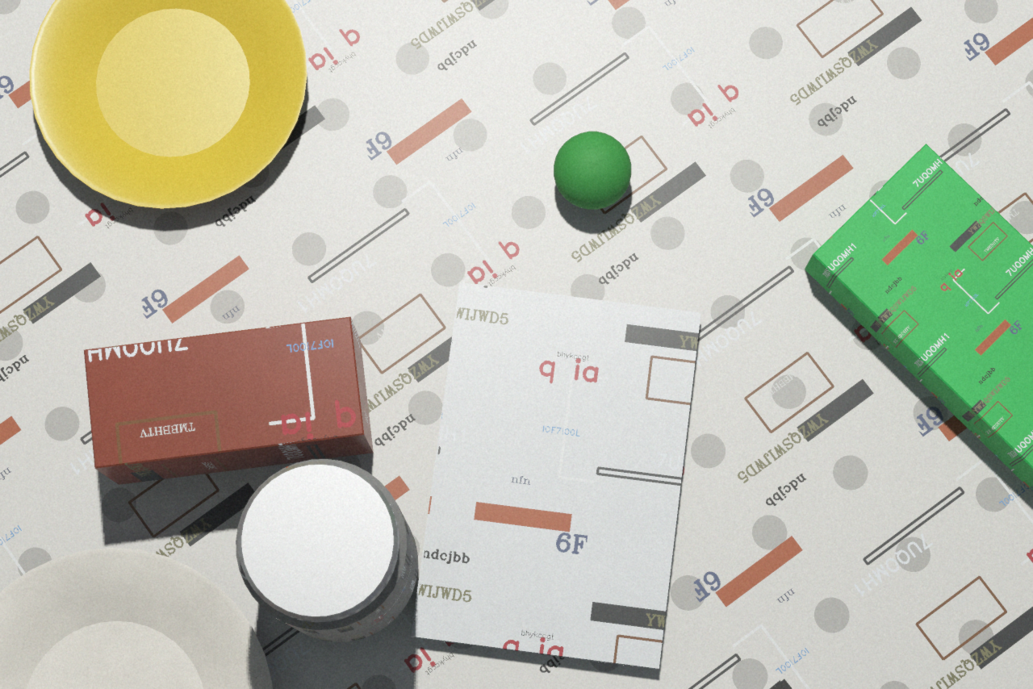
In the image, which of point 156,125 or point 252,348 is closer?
point 252,348

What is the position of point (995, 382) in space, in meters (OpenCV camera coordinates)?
(0.253, 0.020, 1.222)

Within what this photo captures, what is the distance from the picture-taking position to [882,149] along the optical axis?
128.5 centimetres

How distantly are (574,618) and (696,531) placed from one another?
0.082 m

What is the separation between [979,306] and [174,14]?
1.552 feet

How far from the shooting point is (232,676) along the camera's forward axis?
122.4 centimetres

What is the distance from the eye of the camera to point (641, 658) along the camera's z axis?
1.225 metres

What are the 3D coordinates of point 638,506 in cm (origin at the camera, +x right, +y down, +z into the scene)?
(6.6, 8.7, 123.9)

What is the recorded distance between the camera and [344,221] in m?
1.280

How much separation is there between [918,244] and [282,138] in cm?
35.0

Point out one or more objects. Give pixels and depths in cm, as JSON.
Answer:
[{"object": "plate", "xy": [167, 93], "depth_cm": 129.0}, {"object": "book", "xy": [557, 476], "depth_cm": 124.2}]

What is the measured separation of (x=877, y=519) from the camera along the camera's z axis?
1249 mm

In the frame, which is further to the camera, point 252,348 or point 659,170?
point 659,170

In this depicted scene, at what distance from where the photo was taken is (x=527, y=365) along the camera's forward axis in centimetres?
125.3

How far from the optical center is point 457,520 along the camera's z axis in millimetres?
1238

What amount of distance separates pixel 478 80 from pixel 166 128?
176 millimetres

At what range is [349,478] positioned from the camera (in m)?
1.113
